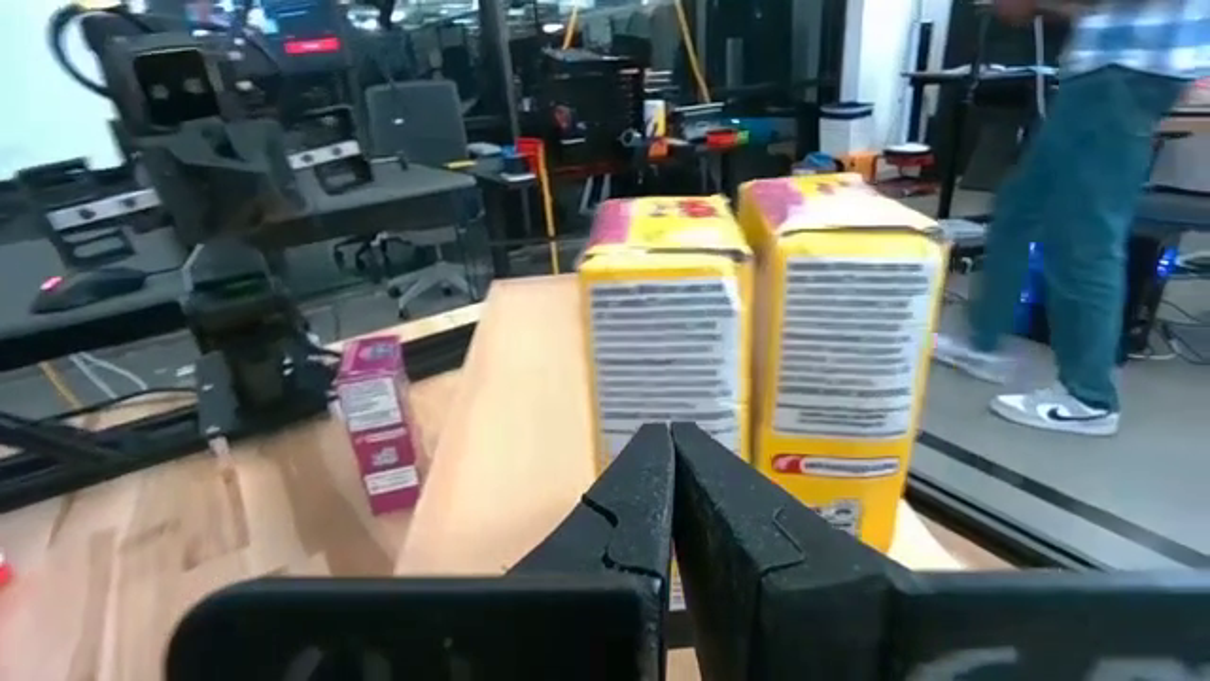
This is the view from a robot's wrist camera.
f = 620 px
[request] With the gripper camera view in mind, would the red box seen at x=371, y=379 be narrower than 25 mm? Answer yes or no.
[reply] no
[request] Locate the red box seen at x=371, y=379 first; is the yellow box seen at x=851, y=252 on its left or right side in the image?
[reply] right
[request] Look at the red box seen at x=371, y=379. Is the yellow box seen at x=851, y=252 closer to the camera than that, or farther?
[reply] closer
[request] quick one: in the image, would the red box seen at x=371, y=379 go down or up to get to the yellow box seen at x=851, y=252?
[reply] up
